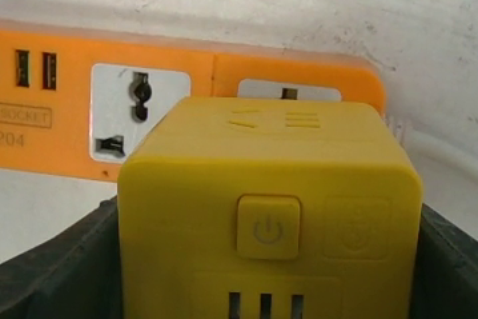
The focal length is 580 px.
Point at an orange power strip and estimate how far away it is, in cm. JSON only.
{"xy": [48, 98], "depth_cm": 19.5}
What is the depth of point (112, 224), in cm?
11.7
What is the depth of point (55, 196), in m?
0.237
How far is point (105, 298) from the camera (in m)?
0.111
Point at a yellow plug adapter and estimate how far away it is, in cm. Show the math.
Position in the image: (272, 188)
Edge pixels: (122, 255), (412, 264)
Apparent span = √((412 - 122)² + (264 - 255)²) = 290 px
Physical span ≈ 5.5 cm
Distance = focal length · physical span / apparent span = 580 · 5.5 / 290 = 11.0 cm
